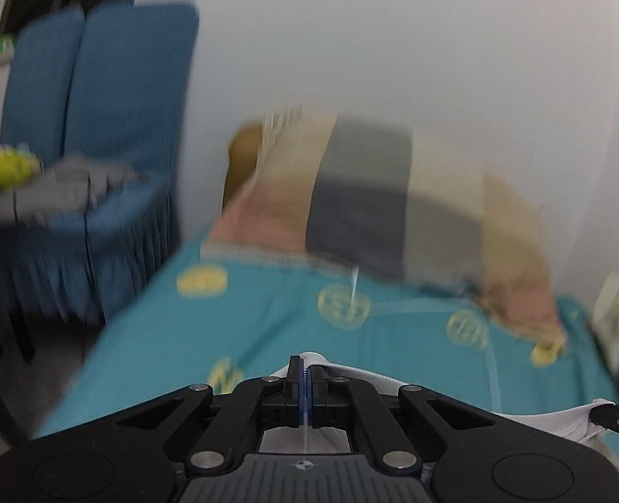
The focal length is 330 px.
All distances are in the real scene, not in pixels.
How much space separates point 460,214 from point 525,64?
1.825ft

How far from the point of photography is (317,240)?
0.511 meters

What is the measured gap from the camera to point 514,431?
0.058 metres

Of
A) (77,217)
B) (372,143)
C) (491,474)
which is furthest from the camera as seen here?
(372,143)

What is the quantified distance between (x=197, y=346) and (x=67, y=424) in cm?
13.7

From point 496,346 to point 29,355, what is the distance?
990mm

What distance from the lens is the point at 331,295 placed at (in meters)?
0.394

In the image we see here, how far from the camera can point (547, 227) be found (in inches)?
31.27

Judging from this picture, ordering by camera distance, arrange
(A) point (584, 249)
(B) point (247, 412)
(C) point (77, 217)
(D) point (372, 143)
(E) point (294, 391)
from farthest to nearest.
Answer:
(A) point (584, 249), (D) point (372, 143), (C) point (77, 217), (E) point (294, 391), (B) point (247, 412)

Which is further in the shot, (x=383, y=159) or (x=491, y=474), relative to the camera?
(x=383, y=159)

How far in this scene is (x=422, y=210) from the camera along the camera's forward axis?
54.1 centimetres

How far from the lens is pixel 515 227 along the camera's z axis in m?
0.556

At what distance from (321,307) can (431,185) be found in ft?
1.108

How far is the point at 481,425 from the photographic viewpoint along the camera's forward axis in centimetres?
6.8

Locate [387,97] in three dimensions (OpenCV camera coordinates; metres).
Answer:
(0.190, -0.382, 0.726)

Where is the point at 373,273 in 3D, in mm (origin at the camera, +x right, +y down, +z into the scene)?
(92, 30, 466)

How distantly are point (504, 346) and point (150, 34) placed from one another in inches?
40.15

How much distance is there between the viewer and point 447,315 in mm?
408

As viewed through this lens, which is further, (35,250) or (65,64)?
(65,64)

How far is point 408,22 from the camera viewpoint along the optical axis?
0.644 m

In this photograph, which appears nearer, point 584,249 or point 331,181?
point 331,181

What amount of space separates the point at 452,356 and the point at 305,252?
0.247 meters

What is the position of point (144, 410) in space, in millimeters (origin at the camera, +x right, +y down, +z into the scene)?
(-45, 42, 73)
